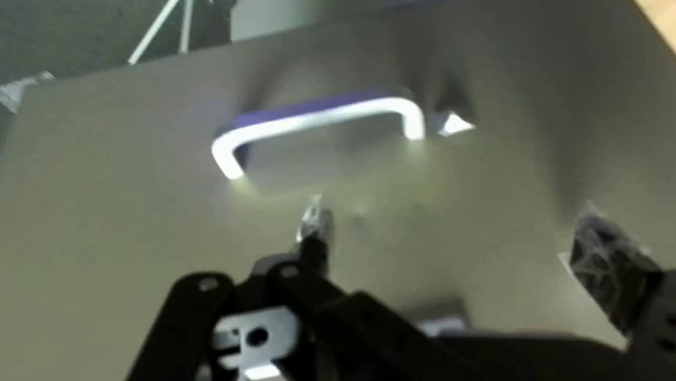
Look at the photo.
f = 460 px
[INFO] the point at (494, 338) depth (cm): 9.4
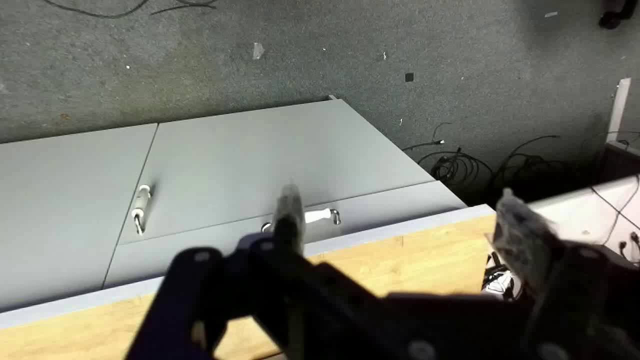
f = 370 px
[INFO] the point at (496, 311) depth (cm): 9.2
